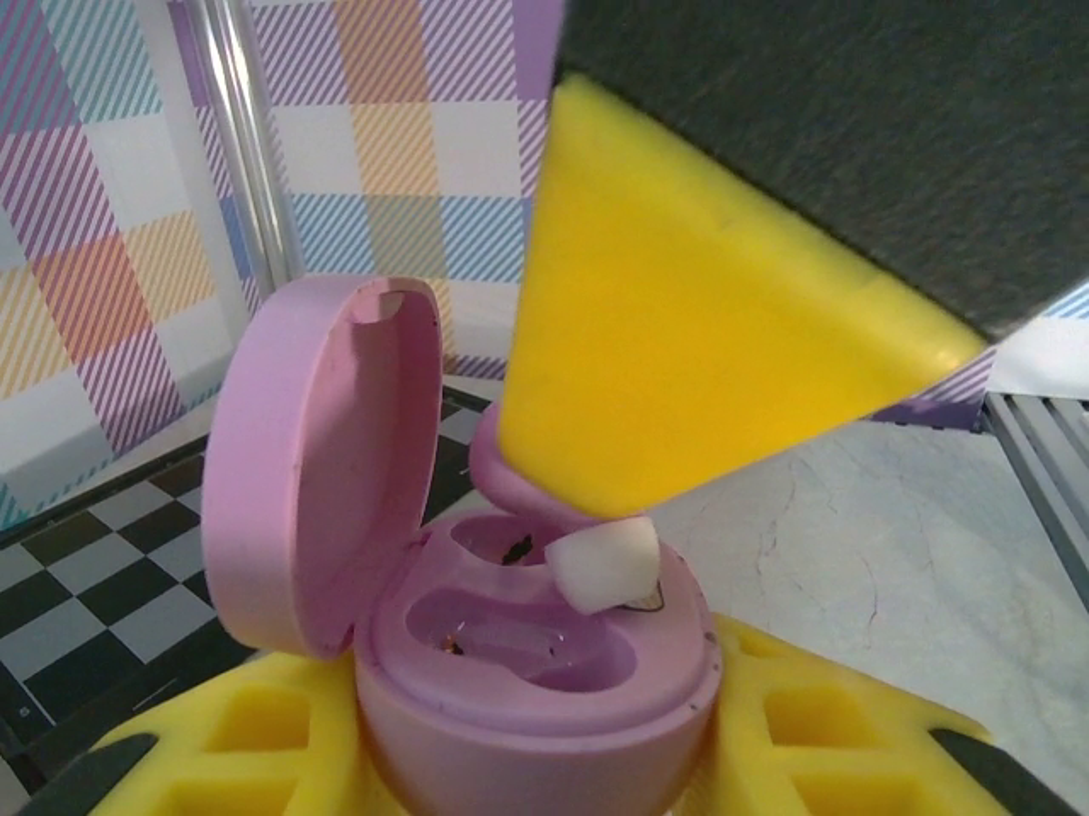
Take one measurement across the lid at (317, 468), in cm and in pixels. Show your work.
Real size: about 3.5 cm
Opposite edges: (289, 651), (348, 276)
Apparent size = sqrt((348 - 289)^2 + (651 - 276)^2) = 380 px
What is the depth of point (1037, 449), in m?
0.531
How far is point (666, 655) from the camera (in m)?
0.064
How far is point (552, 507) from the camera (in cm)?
7.3
